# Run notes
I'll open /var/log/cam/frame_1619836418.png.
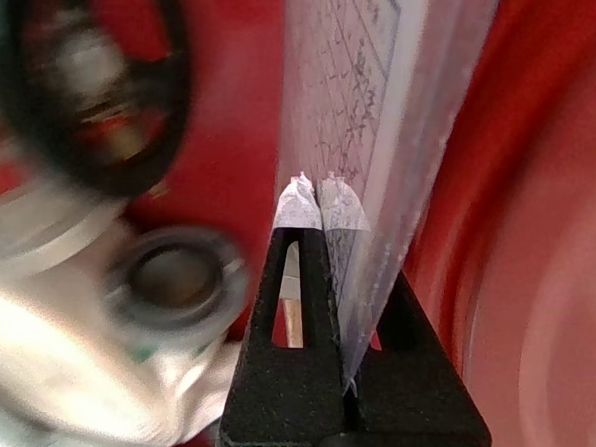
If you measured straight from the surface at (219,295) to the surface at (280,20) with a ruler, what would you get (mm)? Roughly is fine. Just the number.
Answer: 193
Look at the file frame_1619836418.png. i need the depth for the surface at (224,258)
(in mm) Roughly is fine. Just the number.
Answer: 366
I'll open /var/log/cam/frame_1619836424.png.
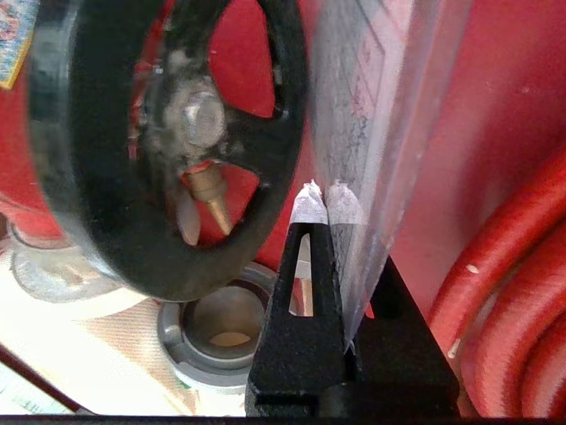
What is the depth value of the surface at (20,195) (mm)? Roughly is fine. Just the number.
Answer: 138
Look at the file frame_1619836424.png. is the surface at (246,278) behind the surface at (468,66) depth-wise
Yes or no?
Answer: Yes.
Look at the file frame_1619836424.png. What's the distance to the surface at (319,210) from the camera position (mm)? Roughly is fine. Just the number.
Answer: 123
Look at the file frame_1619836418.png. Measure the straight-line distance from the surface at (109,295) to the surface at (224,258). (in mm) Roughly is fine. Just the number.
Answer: 85
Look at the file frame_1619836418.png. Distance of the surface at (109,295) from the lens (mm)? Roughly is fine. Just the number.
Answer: 339
